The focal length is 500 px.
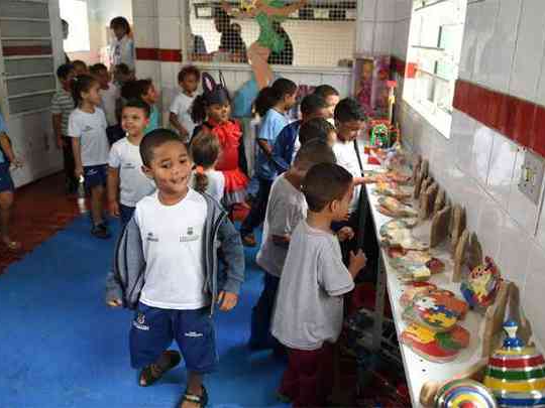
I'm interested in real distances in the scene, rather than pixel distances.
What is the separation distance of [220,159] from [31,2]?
3371mm

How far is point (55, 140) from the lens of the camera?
5.97 m

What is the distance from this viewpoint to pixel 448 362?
1466 millimetres

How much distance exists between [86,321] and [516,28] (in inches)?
110

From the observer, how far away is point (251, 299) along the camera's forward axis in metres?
3.38

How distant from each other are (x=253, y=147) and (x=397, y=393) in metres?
3.94

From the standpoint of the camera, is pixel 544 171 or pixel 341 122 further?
pixel 341 122

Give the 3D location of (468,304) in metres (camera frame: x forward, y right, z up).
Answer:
(1.75, 0.70, -0.36)

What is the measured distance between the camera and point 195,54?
569cm

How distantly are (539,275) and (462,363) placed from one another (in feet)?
1.12

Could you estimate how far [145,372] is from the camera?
259cm

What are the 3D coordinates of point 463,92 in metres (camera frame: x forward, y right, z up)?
(2.33, 0.90, 0.53)

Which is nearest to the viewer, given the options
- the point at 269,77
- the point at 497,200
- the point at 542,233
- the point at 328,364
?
the point at 542,233

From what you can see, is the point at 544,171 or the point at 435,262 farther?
the point at 435,262

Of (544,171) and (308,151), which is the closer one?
(544,171)

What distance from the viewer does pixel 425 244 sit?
230 centimetres

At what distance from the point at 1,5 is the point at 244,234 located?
11.2 ft

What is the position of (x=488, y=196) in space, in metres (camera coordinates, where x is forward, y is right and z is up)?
(1.91, 0.84, 0.03)

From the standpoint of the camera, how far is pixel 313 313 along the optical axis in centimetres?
202

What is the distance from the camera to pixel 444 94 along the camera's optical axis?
3.47 m

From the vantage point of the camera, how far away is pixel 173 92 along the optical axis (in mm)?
5800

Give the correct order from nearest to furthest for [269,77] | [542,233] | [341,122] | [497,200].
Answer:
[542,233] < [497,200] < [341,122] < [269,77]

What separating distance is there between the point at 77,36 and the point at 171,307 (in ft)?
33.1
